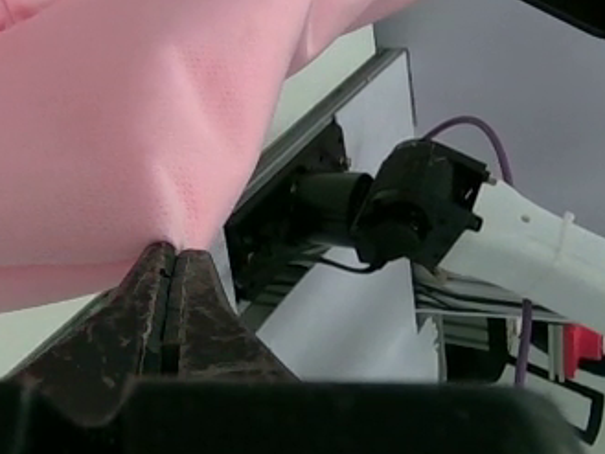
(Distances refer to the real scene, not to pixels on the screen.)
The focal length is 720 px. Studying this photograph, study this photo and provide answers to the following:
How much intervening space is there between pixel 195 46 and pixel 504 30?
2.114 feet

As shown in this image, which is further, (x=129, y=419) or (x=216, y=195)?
(x=216, y=195)

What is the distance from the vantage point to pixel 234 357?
0.088 m

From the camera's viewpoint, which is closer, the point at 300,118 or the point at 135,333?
the point at 135,333

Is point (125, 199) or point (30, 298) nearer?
point (125, 199)

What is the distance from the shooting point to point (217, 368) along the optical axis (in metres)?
0.084

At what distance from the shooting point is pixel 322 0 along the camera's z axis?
22.4 cm

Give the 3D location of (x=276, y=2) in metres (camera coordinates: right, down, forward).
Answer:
(-0.007, -0.064, 0.203)

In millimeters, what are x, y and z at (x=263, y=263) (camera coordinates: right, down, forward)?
(-32, 29, 581)

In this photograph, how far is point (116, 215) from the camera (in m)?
0.155

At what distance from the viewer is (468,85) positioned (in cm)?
80.7

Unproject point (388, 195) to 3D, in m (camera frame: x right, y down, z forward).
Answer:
(0.060, -0.023, 0.530)

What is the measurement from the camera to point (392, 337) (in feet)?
2.900

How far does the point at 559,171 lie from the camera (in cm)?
82.0

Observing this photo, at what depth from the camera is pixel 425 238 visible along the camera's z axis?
1.758ft

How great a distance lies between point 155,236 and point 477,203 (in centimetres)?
41.3

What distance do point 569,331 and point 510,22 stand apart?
3.343 ft

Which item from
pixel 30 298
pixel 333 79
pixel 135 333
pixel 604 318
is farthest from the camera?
pixel 333 79

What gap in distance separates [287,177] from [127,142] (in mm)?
437

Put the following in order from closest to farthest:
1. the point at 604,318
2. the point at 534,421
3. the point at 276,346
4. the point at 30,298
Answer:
the point at 534,421
the point at 30,298
the point at 604,318
the point at 276,346

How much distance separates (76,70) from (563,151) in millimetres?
713

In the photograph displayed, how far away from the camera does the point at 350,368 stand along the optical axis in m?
0.777

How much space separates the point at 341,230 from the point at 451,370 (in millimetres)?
784
